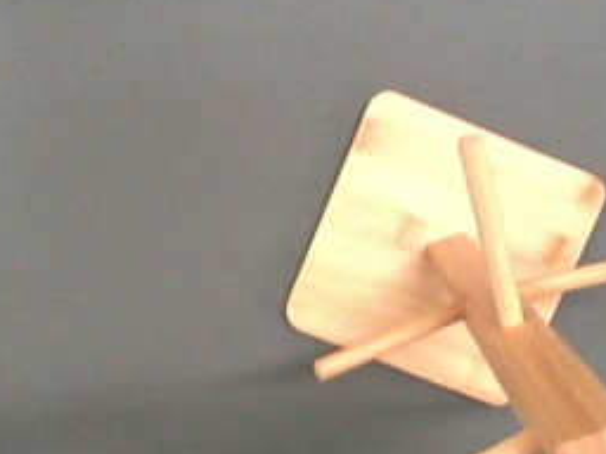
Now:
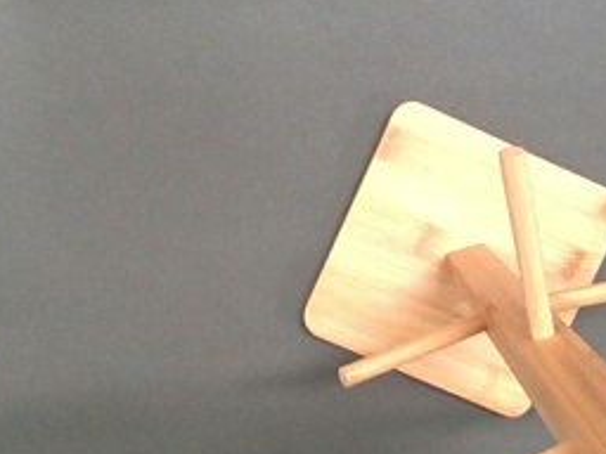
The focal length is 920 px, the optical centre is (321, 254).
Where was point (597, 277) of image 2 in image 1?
[579, 263]
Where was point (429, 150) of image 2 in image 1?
[406, 140]
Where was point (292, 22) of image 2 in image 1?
[265, 16]
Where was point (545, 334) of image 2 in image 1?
[513, 322]
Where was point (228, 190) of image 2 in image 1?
[206, 186]
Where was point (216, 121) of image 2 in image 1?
[192, 118]
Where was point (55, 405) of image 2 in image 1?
[42, 406]
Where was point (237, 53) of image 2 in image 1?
[211, 48]
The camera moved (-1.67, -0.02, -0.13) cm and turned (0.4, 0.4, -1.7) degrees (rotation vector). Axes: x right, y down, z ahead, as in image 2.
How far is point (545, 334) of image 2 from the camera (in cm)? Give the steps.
Match in image 1: (513, 322)
Lens distortion: small
With the camera's turn undone = (513, 322) rotated by (-0.4, -0.4, 1.7) degrees = (504, 334)
Parallax in x = 504 - 545 = -41 px
Pixels from centre = 504 - 321 = 183 px
Depth = (focal length × move right - pixels from centre × move ahead) / parallax = (920 × (-1.67) - 183 × (-0.13)) / (-41) = (-1536.4 - (-23.79)) / (-41) = -1512.61 / (-41) = 36.9 cm
